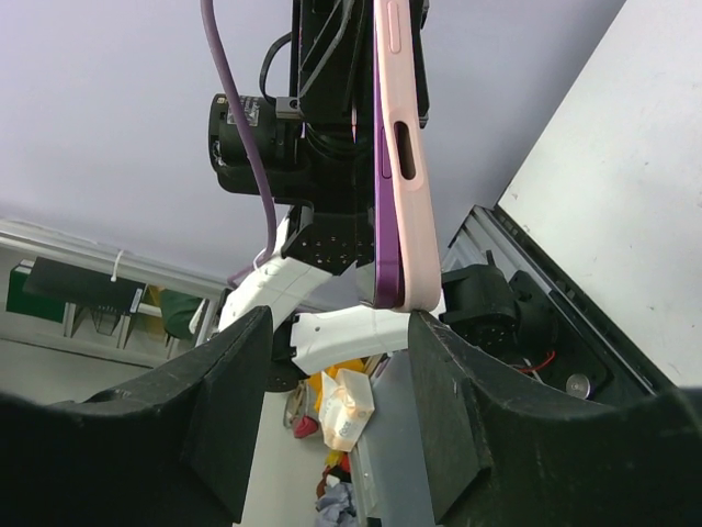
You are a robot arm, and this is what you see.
Is the pink case seen at x=393, y=30 left or right of the robot hand?
=> Right, I think.
Would the pink case seen at x=393, y=30 remain out ahead of the end effector after it moves 2.6 cm forward? Answer yes or no.
=> Yes.
how much to nudge the hand left or right for the lavender phone case seen at x=388, y=295
I need it in cm.
=> Roughly 1.6 cm to the right.
